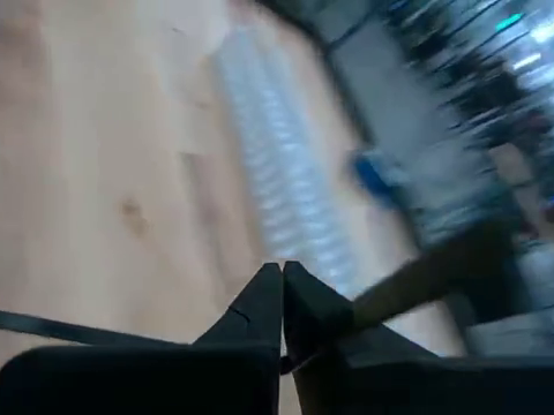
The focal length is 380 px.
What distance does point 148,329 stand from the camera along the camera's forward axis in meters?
0.199

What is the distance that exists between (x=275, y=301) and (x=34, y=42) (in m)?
0.257

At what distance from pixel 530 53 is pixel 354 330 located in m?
2.903

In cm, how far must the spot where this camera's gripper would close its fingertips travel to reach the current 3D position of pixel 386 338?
4.7

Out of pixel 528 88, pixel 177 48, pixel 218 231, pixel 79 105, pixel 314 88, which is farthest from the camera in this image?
pixel 528 88

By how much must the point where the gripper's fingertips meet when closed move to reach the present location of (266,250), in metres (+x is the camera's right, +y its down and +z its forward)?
(-0.010, 0.015, 0.190)

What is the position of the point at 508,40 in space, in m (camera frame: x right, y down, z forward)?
(1.413, -1.024, 2.429)

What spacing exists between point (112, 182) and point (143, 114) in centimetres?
7.5

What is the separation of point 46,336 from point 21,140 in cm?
10.9

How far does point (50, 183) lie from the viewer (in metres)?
0.197

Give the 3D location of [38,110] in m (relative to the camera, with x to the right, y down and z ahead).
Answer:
(-0.143, -0.059, 0.213)

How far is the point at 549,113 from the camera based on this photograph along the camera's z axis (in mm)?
2298

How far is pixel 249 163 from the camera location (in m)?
0.348

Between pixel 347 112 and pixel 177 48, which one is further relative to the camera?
pixel 347 112

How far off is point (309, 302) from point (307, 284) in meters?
0.012

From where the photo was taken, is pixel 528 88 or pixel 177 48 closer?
pixel 177 48

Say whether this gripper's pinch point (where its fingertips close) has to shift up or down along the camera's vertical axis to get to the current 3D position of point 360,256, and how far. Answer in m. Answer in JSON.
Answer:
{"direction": "down", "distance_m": 0.036}

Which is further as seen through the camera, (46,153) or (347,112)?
(347,112)

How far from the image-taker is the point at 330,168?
48.9 cm

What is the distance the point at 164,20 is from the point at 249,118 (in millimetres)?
130

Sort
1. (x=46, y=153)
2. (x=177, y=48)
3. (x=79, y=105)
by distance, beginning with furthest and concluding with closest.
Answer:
(x=177, y=48), (x=79, y=105), (x=46, y=153)

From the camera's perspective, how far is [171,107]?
12.13 inches

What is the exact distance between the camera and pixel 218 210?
0.953 ft

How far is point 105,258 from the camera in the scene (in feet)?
0.658

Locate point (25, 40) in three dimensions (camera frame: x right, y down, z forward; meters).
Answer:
(-0.163, -0.108, 0.229)

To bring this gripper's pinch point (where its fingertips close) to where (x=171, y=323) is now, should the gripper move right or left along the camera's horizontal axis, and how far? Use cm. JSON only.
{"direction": "left", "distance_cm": 6.2}

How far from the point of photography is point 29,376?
0.035 m
